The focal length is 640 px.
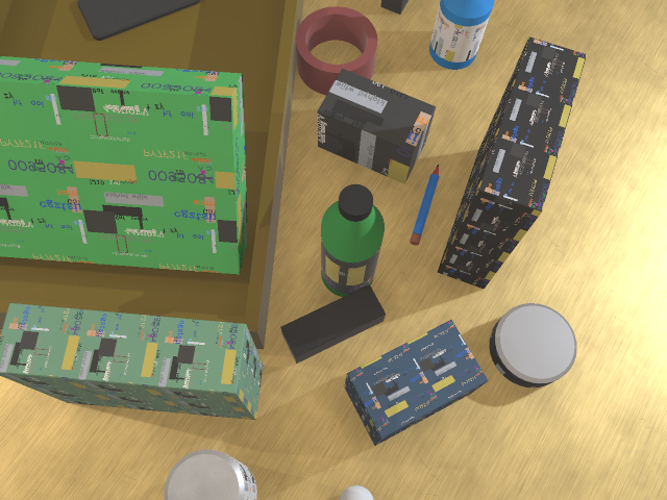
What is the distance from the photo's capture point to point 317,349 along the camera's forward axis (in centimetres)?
67.3

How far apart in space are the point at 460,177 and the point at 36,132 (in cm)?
46.3

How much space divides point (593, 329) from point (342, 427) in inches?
11.64

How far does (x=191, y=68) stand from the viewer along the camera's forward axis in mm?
822

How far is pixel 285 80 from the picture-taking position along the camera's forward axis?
73.2 cm

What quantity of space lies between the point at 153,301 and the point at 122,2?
1.365 feet

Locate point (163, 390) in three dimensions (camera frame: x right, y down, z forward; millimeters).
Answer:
(-139, 114, 524)

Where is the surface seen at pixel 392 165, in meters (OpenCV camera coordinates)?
(0.068, -0.098, 0.743)

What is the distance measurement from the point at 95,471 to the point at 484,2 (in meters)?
0.658

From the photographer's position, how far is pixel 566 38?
855 millimetres

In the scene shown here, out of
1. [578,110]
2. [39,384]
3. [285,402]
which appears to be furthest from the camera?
[578,110]

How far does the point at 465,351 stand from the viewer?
2.023 ft

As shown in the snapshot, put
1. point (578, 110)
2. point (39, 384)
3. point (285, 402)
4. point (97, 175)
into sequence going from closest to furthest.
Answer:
point (39, 384)
point (97, 175)
point (285, 402)
point (578, 110)

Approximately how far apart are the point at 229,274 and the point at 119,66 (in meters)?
0.245

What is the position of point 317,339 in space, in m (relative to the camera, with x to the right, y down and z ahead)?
(-0.017, 0.092, 0.667)

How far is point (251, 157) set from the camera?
776 millimetres

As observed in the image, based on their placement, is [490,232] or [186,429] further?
[186,429]

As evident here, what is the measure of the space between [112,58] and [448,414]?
0.600 metres

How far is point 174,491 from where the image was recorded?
1.724 feet

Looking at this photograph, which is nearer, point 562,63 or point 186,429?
point 562,63

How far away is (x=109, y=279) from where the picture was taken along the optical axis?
0.716 meters

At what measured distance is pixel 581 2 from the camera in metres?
0.877

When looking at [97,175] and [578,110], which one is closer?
[97,175]
